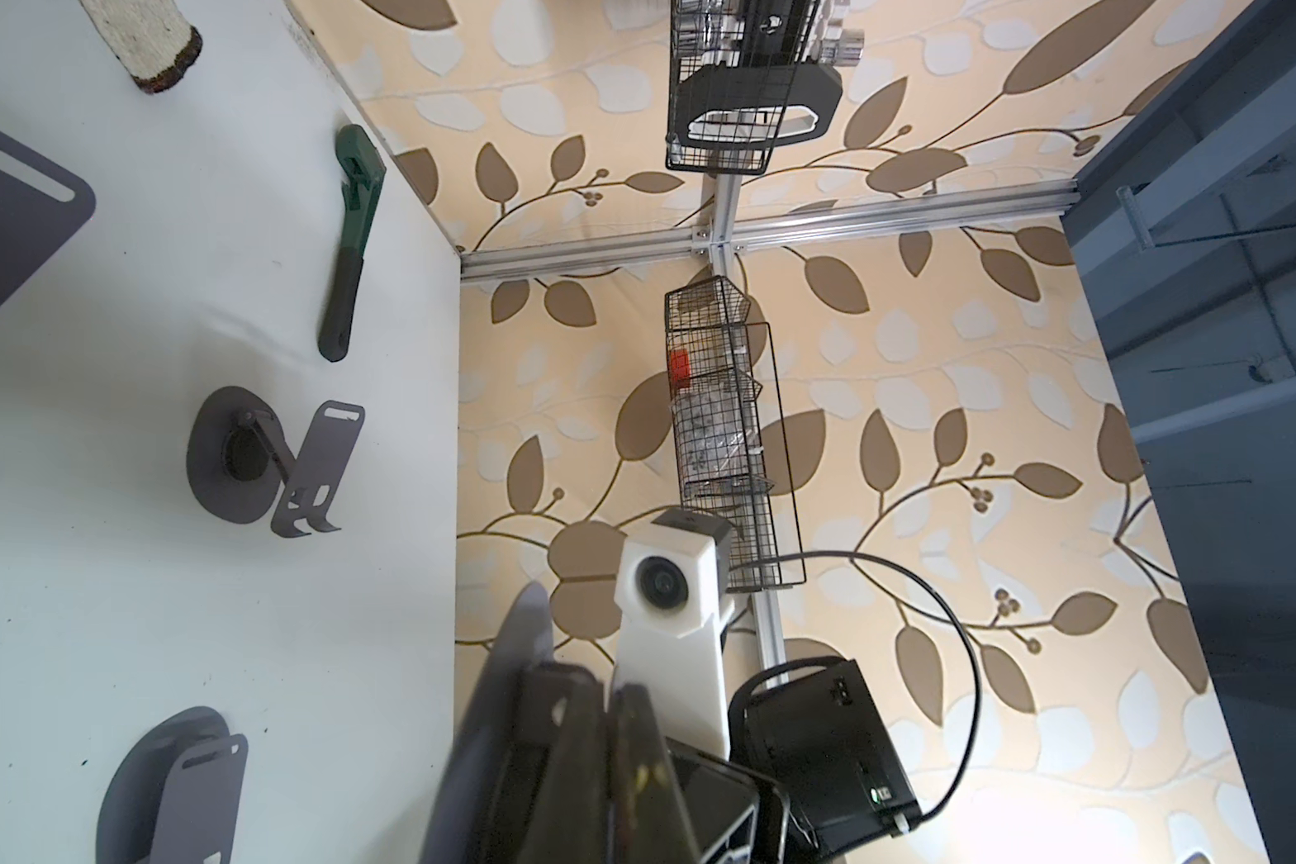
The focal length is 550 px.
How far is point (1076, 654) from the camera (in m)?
0.699
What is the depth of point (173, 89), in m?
0.345
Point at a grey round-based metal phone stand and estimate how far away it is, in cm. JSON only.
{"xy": [169, 805], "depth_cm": 28.0}
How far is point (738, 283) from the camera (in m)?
0.881
